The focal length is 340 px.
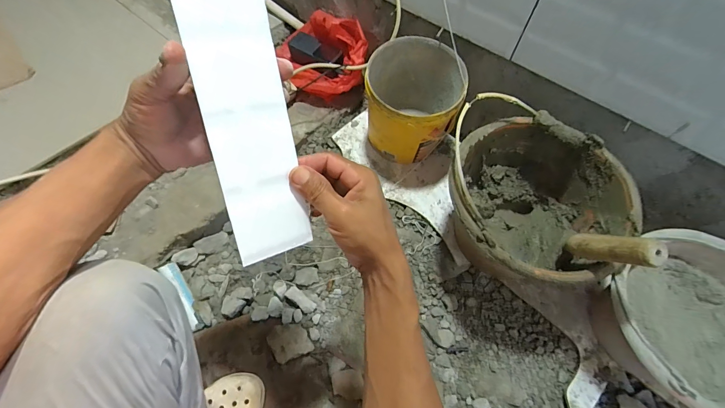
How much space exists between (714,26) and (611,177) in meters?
0.221

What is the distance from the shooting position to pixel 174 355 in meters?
0.298

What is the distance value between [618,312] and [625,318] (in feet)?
0.046

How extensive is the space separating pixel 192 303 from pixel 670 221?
90.4 centimetres

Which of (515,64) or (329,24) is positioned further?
(329,24)

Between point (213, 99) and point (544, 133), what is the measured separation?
53.2cm

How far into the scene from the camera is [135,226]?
650 millimetres

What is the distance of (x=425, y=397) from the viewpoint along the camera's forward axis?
301 millimetres

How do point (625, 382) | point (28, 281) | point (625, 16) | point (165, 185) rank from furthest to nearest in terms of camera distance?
point (165, 185) > point (625, 382) > point (625, 16) > point (28, 281)

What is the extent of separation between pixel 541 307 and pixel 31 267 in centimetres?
71.8

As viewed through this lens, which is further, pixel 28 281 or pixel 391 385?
pixel 391 385

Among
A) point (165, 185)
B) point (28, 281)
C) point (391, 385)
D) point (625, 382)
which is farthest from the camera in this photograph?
point (165, 185)

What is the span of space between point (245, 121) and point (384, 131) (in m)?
0.406

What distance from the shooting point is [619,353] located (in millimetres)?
572

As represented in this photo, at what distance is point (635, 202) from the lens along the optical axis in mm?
504

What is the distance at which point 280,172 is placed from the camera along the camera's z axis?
308 mm

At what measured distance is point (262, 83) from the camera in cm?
28.6

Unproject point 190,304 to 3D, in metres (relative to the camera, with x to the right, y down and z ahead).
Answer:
(-0.323, 0.189, 0.639)

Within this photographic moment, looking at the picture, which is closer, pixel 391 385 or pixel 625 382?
pixel 391 385

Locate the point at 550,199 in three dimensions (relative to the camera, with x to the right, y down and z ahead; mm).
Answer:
(366, -9, 662)

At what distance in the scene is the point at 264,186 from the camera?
30.3 cm

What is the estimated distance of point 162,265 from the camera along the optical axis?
64.0cm

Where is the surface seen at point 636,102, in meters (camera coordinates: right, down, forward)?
(0.427, -0.159, 0.529)
